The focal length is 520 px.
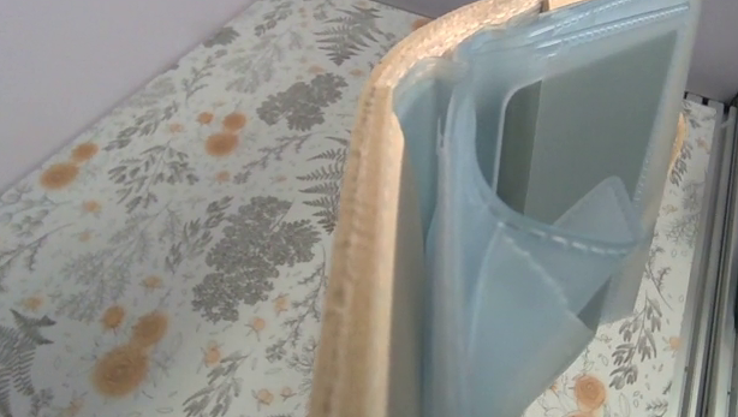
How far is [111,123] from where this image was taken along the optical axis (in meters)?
0.667

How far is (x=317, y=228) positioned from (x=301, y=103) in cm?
20.3

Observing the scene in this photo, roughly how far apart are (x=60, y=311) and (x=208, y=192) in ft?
0.590

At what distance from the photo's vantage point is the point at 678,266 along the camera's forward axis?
20.57 inches

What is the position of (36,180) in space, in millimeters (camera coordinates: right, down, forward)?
(-373, -32, 612)

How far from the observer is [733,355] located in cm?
46.2

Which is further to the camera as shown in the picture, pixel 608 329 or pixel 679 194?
pixel 679 194

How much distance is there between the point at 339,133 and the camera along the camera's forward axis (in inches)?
25.60

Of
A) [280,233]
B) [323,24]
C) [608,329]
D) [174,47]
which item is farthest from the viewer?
[323,24]

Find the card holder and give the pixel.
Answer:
[523,242]

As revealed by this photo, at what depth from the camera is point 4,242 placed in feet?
1.840

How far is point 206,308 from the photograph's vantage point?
509mm

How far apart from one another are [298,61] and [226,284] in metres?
0.357

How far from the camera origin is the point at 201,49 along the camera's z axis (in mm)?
760

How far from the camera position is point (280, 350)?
481 millimetres

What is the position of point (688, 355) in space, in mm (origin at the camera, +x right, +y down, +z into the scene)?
(297, 137, 464)

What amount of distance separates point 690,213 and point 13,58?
748 millimetres

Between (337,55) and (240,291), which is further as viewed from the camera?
(337,55)
